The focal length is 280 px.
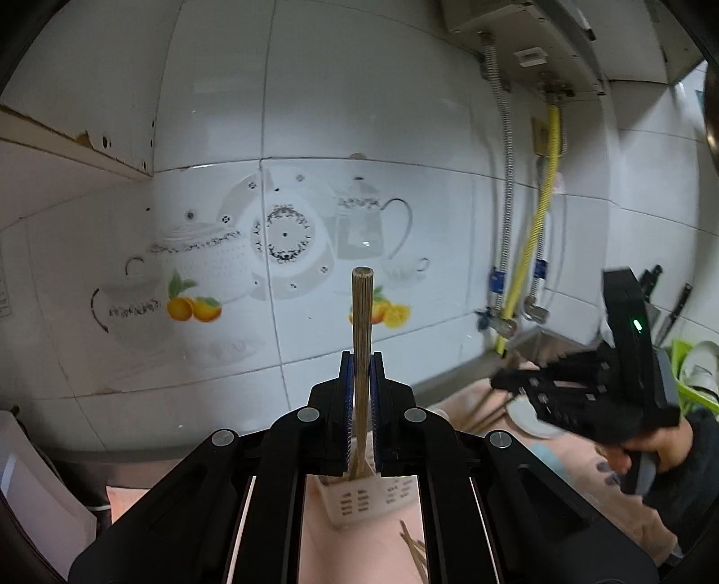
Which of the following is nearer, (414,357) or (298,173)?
(298,173)

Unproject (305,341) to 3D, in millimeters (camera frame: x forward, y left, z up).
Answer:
(347, 72, -65)

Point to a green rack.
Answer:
[695,394]

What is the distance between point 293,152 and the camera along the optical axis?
0.905 ft

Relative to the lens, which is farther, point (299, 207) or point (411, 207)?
point (411, 207)

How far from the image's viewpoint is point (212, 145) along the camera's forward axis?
232 millimetres

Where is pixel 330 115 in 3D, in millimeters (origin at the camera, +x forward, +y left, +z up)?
(280, 37, 208)

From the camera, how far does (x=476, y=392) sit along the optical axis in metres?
0.514

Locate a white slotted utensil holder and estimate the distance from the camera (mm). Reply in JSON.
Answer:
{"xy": [360, 499], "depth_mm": 270}

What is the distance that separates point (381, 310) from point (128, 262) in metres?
0.333

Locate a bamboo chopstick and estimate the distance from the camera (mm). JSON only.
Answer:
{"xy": [362, 314], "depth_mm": 105}

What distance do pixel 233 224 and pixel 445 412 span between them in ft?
1.545

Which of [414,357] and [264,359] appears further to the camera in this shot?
[414,357]

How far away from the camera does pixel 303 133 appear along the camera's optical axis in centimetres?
27.4

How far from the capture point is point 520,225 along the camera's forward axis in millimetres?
496

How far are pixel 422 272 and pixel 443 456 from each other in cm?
35.8

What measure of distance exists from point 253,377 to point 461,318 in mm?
360

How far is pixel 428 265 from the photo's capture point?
0.408 metres

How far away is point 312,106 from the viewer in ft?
0.877

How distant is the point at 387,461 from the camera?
6.7cm
